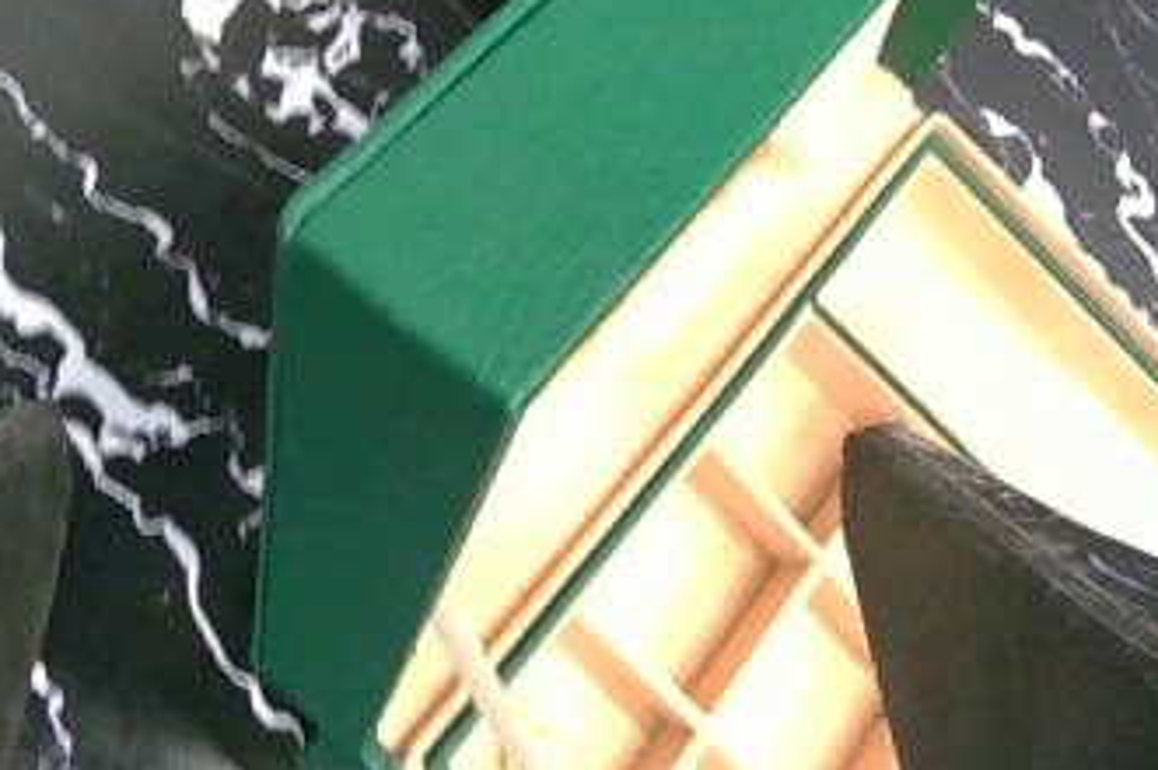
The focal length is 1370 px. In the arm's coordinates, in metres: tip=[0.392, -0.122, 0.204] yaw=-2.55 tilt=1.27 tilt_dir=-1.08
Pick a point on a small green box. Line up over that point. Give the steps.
Small green box: pixel (662, 243)
Where the gripper would land: (459, 459)
Gap right in the image: about 0.010 m
Gap up in the image: about 0.015 m
Image right, in the arm's axes = (cos(yaw), sin(yaw)) = (cos(-2.55), sin(-2.55)) = (-0.830, -0.558)
Image up, in the arm's axes = (-sin(yaw), cos(yaw)) = (0.558, -0.830)
Move = gap right * image right + gap up * image up = 0.010 * (-0.830, -0.558) + 0.015 * (0.558, -0.830) = (0.000, -0.018) m
Target = tip + move = (0.392, -0.122) + (0.000, -0.018) = (0.392, -0.140) m
Length of the move = sqrt(0.000^2 + (-0.018)^2) = 0.018 m
Lined up before moving (within 0.02 m)? 0.018 < 0.02, so yes
